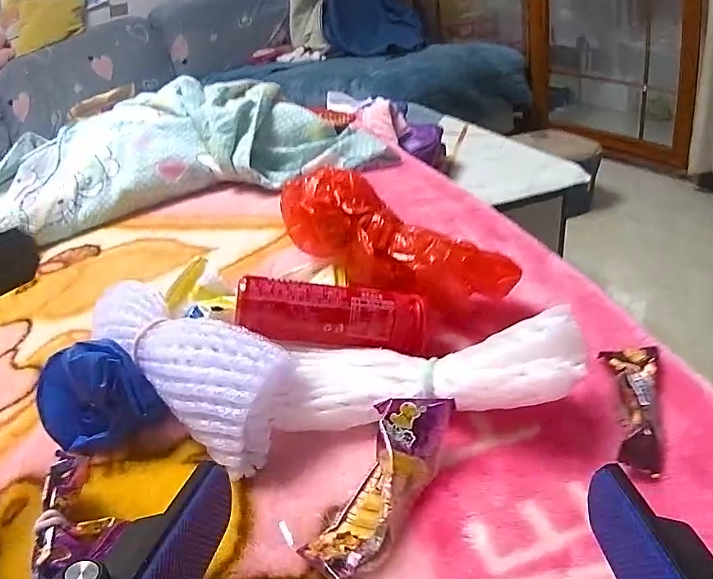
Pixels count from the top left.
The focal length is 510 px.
**Question:** How far does the camera sit from the surface at (x=104, y=478)?
(a) 4 in (b) 8 in (c) 32 in (d) 16 in
**Answer:** b

**Question:** What's the z-distance of the surface at (x=147, y=0) from the camera?
(a) 55 in (b) 100 in (c) 17 in (d) 30 in
**Answer:** b

**Question:** What's the distance to the surface at (x=17, y=302) from the camera position?
(a) 16 in (b) 9 in
**Answer:** a

**Question:** The surface at (x=622, y=371) is how far from the surface at (x=17, y=302)?
(a) 35 in (b) 19 in
**Answer:** b

**Question:** In this photo, does the surface at (x=622, y=371) lie less than 4 in from the point the shot was taken from?
(a) No (b) Yes
**Answer:** a

**Question:** The surface at (x=147, y=0) is how far from the surface at (x=386, y=17)?
(a) 59 in (b) 451 in (c) 228 in (d) 116 in
**Answer:** a

